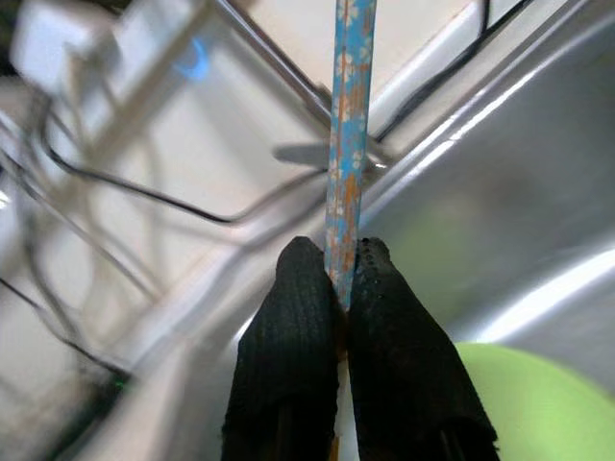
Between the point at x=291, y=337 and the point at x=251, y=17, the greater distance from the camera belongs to the point at x=251, y=17.
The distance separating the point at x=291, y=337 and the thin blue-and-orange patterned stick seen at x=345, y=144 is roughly four centimetres.
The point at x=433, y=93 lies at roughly thirty-five centimetres from the camera.
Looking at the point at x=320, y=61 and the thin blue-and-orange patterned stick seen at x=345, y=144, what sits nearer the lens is the thin blue-and-orange patterned stick seen at x=345, y=144.
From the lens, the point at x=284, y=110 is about thirty-eight centimetres away.
